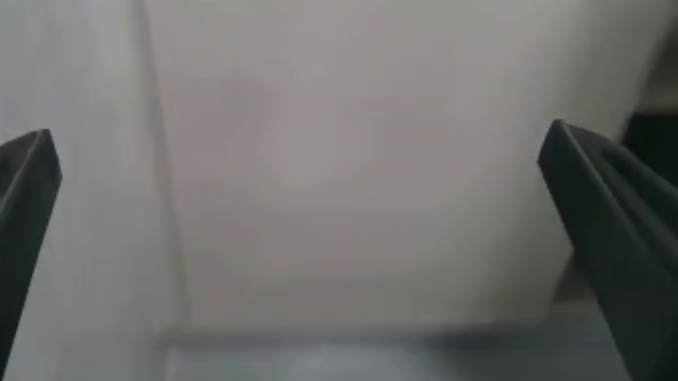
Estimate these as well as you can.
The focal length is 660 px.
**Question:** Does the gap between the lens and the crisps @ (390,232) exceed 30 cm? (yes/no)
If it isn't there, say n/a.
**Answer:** n/a

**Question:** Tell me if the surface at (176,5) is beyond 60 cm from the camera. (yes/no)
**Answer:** no

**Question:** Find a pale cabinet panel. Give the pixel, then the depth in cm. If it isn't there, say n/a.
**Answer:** (378,47), 51.6 cm

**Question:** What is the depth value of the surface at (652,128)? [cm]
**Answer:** 62.3 cm

